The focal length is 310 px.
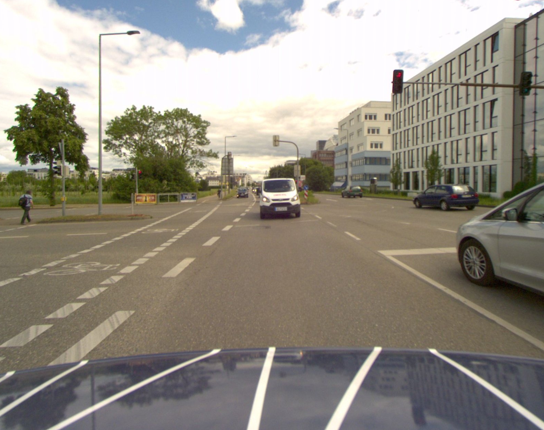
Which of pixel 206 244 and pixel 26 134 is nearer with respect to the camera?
pixel 206 244

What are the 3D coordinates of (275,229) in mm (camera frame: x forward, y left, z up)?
(12049, -132, -519)

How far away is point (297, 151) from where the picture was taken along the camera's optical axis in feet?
99.1

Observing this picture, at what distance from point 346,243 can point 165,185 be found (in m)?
31.2

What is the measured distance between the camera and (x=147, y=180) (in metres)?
35.3

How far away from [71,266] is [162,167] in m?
31.2

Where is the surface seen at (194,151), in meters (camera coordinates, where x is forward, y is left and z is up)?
(44.35, 11.13, 9.11)

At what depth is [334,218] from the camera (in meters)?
15.3

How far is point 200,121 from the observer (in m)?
43.6

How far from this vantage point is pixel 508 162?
3212cm

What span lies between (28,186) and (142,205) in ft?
133

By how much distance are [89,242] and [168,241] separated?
10.0ft

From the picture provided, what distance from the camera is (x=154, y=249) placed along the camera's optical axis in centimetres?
901

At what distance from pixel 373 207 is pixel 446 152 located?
2733cm

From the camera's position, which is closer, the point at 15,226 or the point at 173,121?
the point at 15,226

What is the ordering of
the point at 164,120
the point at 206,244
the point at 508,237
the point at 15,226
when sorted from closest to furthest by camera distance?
the point at 508,237
the point at 206,244
the point at 15,226
the point at 164,120

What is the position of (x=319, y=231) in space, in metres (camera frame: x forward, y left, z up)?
(11.17, -1.65, -0.57)

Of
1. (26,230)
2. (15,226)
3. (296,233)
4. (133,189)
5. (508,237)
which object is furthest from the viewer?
(133,189)

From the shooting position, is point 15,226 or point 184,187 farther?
point 184,187

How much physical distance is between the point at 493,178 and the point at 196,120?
3655 cm

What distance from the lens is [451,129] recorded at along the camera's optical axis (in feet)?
130

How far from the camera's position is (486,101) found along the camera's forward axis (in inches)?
1333

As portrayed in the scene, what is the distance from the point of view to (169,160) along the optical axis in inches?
1521
